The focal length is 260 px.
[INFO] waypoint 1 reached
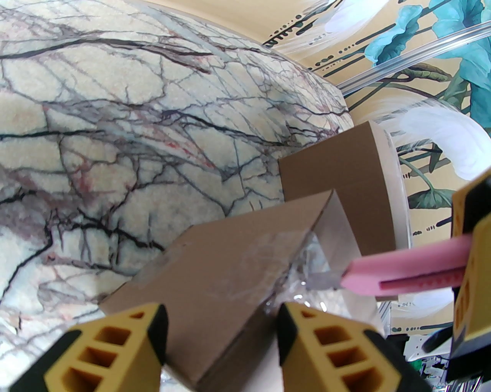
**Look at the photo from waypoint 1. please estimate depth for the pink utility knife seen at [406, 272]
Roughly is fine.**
6 centimetres

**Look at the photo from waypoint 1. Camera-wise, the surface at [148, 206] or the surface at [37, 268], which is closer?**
the surface at [37, 268]

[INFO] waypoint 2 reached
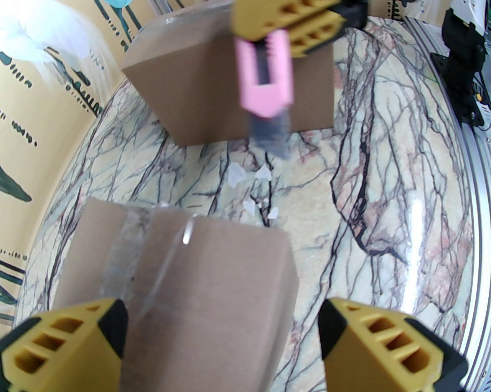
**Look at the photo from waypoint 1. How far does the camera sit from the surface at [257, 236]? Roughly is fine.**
15 centimetres

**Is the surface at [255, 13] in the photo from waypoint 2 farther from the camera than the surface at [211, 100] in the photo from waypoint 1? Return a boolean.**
false

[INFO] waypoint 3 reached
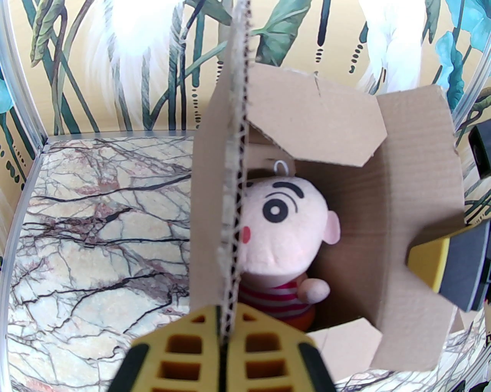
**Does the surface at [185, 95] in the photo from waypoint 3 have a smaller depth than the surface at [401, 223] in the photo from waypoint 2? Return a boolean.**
false

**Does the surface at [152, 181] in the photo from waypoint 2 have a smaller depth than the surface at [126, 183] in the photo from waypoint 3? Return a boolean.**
true

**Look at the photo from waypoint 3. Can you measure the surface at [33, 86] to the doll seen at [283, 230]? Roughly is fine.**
56 centimetres

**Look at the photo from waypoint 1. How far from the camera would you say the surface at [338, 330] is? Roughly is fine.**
7 centimetres

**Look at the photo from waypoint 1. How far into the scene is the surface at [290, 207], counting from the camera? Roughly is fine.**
16 centimetres

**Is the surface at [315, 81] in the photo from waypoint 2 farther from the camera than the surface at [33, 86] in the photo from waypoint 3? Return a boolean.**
false

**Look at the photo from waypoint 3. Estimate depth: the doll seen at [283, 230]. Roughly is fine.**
20 centimetres

